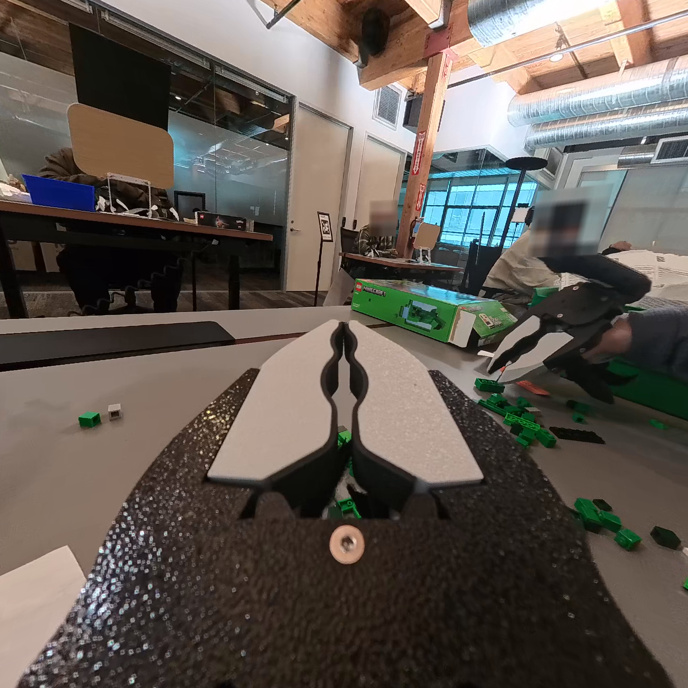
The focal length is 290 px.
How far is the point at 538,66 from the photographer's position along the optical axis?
397.6 cm

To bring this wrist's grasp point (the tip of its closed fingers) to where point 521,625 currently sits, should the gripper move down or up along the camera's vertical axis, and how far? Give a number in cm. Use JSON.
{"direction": "down", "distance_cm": 4.9}

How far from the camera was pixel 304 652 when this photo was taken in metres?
0.039

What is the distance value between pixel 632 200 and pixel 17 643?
7.415m

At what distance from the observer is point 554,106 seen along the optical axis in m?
3.777

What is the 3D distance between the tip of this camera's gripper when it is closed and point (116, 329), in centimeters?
41.5

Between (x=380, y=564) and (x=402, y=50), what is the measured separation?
4.957 meters

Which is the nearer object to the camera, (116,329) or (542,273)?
(116,329)

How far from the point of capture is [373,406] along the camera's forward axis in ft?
0.268

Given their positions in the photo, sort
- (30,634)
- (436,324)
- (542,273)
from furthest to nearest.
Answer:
1. (542,273)
2. (436,324)
3. (30,634)

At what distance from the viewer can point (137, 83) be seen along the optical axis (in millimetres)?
1088

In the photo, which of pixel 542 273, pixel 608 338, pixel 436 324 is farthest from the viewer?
pixel 542 273

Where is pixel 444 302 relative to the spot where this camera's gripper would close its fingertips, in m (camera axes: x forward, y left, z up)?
(0.403, -0.189, 0.070)

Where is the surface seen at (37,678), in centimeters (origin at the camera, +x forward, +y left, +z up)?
(4.0, 4.2, -4.6)

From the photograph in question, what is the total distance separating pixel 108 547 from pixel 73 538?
0.484 feet

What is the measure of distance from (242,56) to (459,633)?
14.707 feet

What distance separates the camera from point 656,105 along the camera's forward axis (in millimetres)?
3562

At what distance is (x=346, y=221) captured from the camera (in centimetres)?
463.3

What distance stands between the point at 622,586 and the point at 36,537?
12.37 inches

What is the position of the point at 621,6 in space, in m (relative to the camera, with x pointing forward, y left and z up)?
(2.645, -2.539, 3.091)

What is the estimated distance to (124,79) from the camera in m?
1.063

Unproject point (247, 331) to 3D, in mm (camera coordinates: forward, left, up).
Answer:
(472, 157, 20)

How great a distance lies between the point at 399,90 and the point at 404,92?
0.368ft

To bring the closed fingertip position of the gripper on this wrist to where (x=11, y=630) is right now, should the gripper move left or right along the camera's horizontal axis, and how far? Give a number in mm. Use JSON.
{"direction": "left", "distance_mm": 131}

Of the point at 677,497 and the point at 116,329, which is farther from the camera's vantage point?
the point at 116,329

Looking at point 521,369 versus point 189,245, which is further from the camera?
point 189,245

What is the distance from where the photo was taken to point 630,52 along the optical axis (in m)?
3.071
